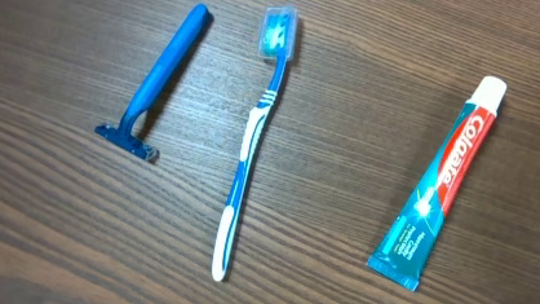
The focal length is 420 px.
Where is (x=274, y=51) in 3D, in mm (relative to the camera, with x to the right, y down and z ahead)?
(4, -67, 288)

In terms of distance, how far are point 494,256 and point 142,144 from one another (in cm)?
24.5

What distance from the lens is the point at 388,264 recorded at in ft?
0.836

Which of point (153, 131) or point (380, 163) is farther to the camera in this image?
point (153, 131)

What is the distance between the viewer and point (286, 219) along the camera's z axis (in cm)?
27.9

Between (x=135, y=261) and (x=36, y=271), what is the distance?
0.226ft

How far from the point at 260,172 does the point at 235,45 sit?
9.2cm

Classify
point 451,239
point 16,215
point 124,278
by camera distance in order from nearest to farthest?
point 451,239, point 124,278, point 16,215

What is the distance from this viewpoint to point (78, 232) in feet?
0.993

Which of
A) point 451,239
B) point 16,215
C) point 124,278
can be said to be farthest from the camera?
point 16,215

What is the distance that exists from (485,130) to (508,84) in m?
0.046

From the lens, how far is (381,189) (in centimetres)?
27.1

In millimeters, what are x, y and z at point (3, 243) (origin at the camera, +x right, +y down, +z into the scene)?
(-182, 64, 311)

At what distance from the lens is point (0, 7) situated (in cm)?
34.2

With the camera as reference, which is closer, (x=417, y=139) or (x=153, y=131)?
(x=417, y=139)

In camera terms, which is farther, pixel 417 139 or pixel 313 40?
pixel 313 40

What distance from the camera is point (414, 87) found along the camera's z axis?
27.9cm

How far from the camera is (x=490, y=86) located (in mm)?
252

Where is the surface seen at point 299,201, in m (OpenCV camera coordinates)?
(0.020, 0.033, 0.279)

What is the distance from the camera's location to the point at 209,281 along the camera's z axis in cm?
28.1

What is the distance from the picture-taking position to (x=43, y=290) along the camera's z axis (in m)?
0.300

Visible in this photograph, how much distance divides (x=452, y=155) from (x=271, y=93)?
4.88 inches

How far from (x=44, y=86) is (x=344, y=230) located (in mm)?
236
